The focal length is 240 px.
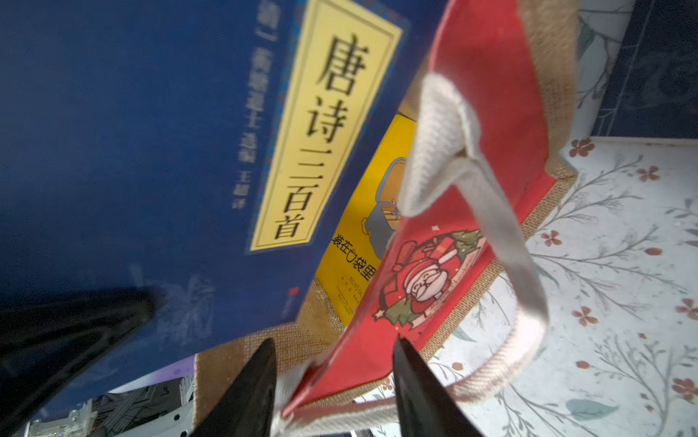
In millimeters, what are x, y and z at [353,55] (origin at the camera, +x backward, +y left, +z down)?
(-64, -4, -38)

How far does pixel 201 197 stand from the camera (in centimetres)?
7.5

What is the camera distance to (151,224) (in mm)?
74

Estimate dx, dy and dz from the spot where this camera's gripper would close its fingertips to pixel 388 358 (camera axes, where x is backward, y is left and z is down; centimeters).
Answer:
(-12.0, -4.3, 6.7)

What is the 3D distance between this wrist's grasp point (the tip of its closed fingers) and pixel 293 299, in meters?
0.054

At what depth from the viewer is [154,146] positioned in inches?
2.42

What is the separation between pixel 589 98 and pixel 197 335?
348 mm

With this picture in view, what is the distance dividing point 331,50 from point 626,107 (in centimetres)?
28.1

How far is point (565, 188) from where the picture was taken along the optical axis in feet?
0.702

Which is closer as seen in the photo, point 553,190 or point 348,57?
point 348,57

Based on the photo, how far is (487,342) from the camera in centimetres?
24.7

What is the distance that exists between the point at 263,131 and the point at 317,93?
18 millimetres

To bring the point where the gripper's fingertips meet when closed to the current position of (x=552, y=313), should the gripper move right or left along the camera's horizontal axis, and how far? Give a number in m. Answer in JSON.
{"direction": "right", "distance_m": 0.190}

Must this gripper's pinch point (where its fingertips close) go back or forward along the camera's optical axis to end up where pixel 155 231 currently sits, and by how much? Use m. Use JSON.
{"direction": "back", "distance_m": 0.019}

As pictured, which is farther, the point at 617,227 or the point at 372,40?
the point at 617,227

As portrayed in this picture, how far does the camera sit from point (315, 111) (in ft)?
0.231

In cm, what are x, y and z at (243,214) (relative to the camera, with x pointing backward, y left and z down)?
(-8.6, 3.3, 0.0)

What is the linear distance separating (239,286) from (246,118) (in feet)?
0.240

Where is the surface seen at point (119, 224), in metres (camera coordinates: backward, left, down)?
(-0.070, 0.063, 0.003)

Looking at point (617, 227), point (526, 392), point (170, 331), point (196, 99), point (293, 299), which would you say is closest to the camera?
point (196, 99)

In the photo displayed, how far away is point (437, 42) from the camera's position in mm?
69

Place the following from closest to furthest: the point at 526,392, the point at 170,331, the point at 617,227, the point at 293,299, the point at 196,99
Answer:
1. the point at 196,99
2. the point at 170,331
3. the point at 293,299
4. the point at 617,227
5. the point at 526,392

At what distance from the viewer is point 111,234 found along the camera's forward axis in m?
0.071

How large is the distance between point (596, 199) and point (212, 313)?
30.1 cm

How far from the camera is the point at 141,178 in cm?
6.5

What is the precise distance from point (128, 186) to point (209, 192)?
0.063 ft

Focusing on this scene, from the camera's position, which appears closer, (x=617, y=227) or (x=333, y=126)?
(x=333, y=126)
